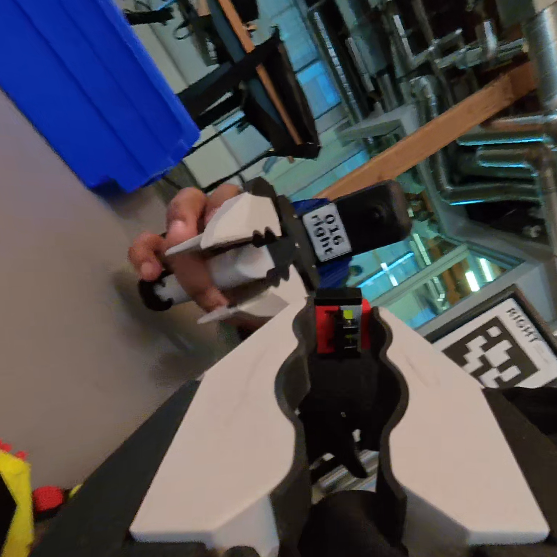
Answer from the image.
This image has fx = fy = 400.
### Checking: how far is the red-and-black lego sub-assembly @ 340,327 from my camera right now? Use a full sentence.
Seen from the camera, the red-and-black lego sub-assembly @ 340,327 lies at a depth of 13.4 centimetres.

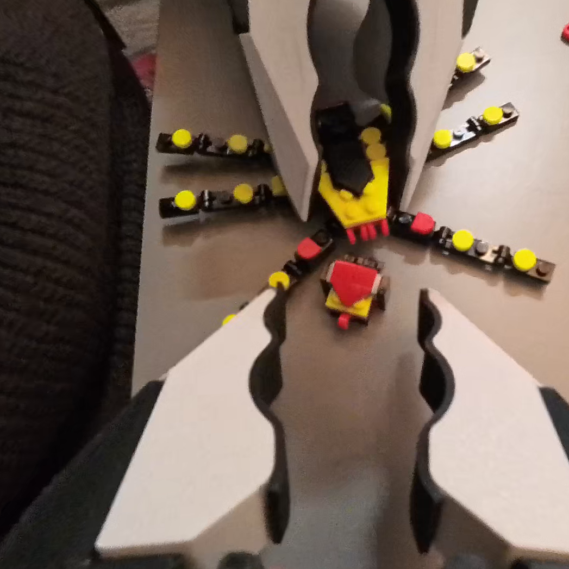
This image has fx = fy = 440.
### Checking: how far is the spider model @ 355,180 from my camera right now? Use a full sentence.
Seen from the camera, the spider model @ 355,180 lies at a depth of 16.8 centimetres.

